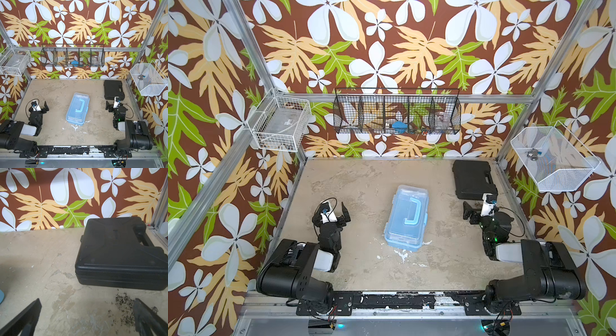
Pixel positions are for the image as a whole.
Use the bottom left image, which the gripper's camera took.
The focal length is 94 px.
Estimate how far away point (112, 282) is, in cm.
19.9
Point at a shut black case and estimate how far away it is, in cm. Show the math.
Location: (118, 255)
Endpoints: (79, 248), (167, 255)
Apparent span = √((167 - 79)² + (255 - 248)²) = 88 px
True span ≈ 18.4 cm
Depth = focal length · true span / apparent span = 94 · 18.4 / 88 = 19.7 cm
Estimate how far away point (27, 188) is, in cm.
40.7
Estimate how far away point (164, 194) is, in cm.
37.2
